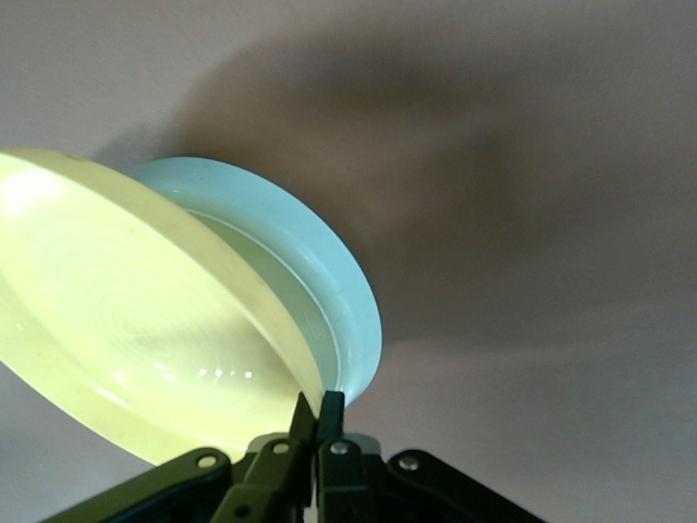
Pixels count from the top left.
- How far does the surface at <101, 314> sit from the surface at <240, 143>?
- 9 centimetres
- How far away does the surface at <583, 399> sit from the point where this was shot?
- 20 centimetres
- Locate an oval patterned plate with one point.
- I don't see any oval patterned plate in this image.
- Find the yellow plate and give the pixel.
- <131, 337>
